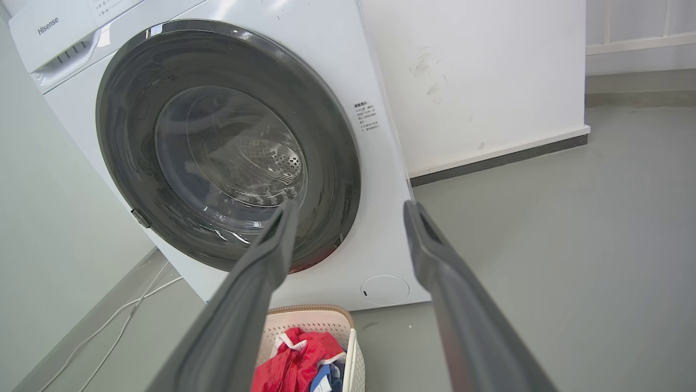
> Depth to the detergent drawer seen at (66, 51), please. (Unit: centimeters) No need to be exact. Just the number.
43
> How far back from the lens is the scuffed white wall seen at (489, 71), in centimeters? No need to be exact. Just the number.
90
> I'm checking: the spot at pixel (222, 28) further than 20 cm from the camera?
Yes.
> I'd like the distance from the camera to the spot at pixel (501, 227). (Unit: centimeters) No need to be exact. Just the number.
79
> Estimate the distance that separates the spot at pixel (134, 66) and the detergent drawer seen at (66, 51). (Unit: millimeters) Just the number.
167
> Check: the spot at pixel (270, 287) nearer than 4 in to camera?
Yes.
